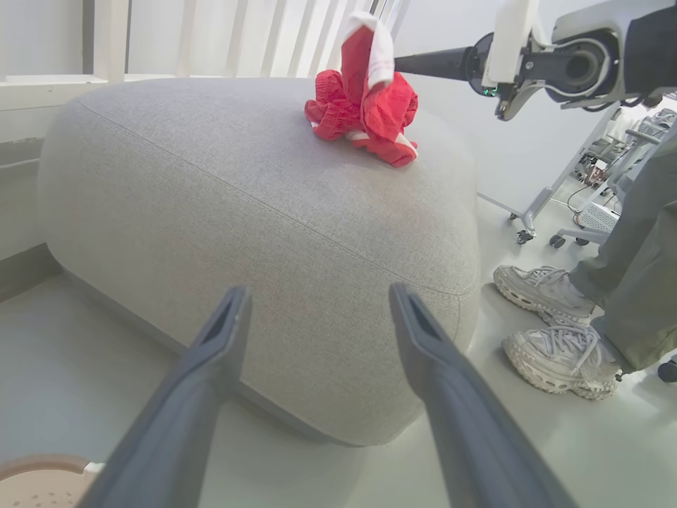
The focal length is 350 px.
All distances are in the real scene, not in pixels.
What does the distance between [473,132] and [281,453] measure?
67.81 inches

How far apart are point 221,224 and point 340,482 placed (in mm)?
431

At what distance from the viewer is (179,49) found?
827 mm

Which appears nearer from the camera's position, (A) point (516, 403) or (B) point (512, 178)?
(A) point (516, 403)

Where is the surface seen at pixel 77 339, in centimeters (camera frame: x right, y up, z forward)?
(-41.3, -13.4, 51.5)

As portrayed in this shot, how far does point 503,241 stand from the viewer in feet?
5.43

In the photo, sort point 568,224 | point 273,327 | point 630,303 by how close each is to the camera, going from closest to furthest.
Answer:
point 273,327 < point 630,303 < point 568,224

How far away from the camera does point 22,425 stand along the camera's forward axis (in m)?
0.39

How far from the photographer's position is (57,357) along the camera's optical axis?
0.48m

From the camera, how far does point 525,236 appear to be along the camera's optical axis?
1676 millimetres

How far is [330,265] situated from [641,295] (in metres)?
0.70

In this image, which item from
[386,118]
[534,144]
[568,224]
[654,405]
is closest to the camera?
[386,118]

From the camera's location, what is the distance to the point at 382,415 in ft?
1.26

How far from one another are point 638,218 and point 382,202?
707mm

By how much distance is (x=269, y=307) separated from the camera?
0.35 meters

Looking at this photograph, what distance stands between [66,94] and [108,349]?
0.47 m

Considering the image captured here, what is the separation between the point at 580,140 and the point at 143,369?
6.388 ft

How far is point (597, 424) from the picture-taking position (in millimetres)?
792

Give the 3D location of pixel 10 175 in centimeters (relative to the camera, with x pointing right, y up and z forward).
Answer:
(-64.9, 15.8, 64.1)

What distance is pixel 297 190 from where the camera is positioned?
1.254 ft

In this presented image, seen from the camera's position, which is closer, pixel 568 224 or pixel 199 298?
pixel 199 298

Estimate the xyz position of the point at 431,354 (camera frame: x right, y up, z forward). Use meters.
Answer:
(0.022, -0.023, 0.078)

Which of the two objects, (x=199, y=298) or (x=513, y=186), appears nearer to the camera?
(x=199, y=298)
